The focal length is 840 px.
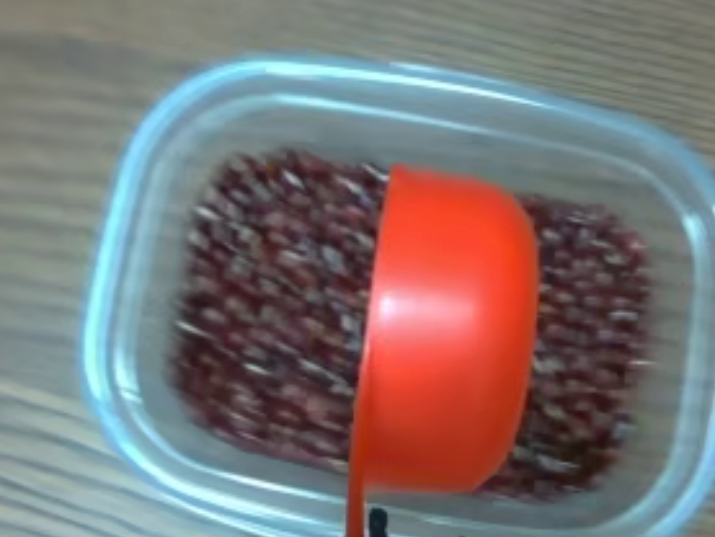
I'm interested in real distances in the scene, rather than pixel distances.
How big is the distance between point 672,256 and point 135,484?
177 millimetres

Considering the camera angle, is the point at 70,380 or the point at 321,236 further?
the point at 70,380

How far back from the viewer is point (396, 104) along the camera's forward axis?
219mm

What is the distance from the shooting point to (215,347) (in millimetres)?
240

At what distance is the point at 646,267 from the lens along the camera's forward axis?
0.775 ft

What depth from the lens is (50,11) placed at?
0.986 ft

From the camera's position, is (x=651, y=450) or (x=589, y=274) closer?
(x=651, y=450)

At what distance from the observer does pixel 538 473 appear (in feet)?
0.773

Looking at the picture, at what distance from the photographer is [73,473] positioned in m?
0.268

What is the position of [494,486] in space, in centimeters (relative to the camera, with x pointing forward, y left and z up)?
(23.7, -4.0, -6.3)

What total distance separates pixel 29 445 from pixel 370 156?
0.473 ft

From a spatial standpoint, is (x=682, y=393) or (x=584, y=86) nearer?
(x=682, y=393)

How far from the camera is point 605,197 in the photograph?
0.767 feet

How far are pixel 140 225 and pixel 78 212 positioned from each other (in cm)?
8.5

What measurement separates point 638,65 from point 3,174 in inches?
8.66

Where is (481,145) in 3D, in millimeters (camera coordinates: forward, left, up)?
(227, -33, 32)

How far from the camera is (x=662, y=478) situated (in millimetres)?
200
